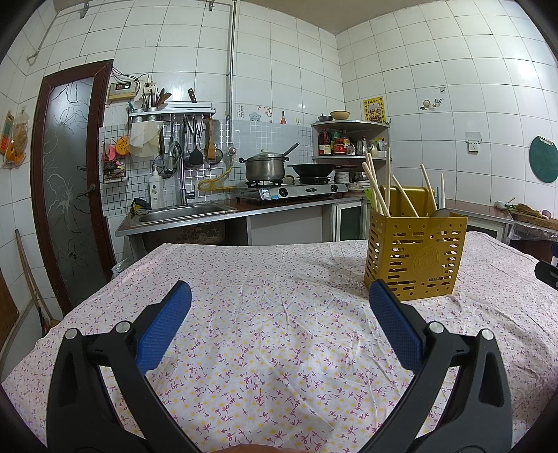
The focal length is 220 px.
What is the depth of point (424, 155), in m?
1.46
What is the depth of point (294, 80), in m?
1.67
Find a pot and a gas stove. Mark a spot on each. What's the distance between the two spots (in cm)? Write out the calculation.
Pot: pixel (266, 166), depth ≈ 123.7 cm
Gas stove: pixel (287, 191), depth ≈ 120.5 cm
Gap in the image plane ≈ 19.9 cm
Depth gap = 123.7 - 120.5 = 3.2 cm
Total distance = √(gap in the image plane² + depth gap²) = √(19.9² + 3.2²) = 20.2 cm
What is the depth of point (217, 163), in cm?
142.7
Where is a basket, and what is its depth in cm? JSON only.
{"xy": [415, 253], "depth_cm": 25.2}
